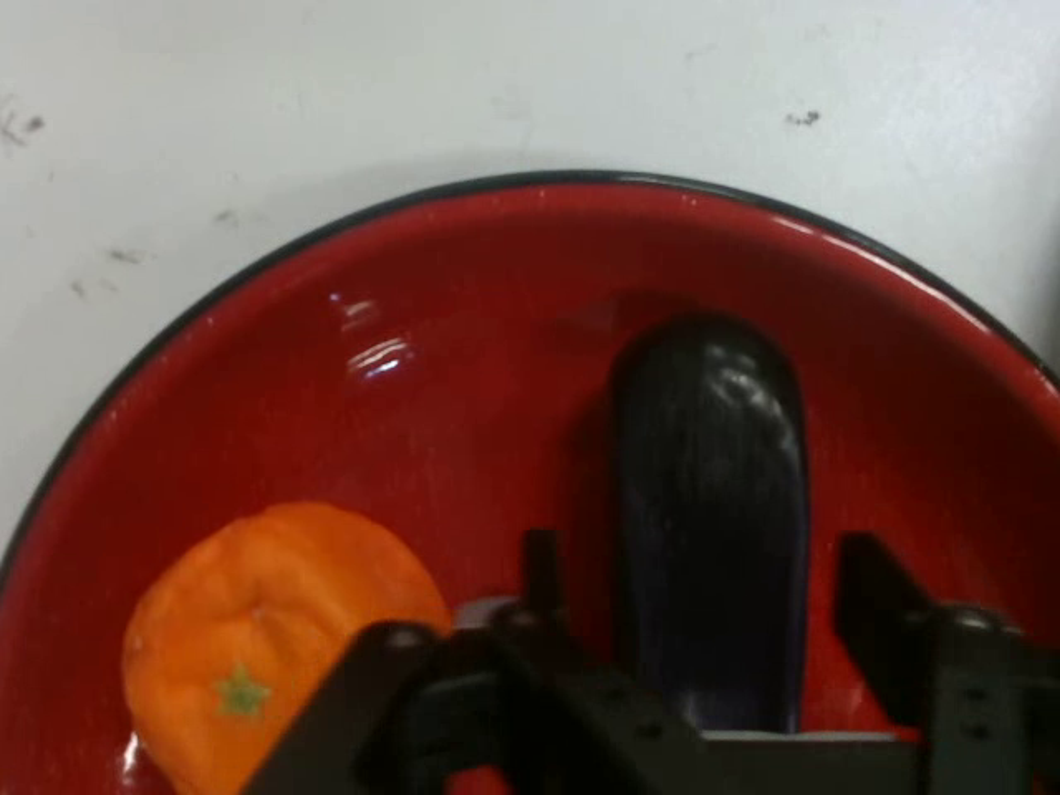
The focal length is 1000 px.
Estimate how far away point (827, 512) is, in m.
0.223
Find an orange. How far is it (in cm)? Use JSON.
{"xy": [274, 621], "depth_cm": 18.0}
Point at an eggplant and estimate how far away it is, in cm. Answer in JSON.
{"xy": [711, 414], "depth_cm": 18.7}
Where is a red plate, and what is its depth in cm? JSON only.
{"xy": [414, 315], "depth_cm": 22.3}
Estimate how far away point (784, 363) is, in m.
0.194
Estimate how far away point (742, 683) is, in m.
0.184
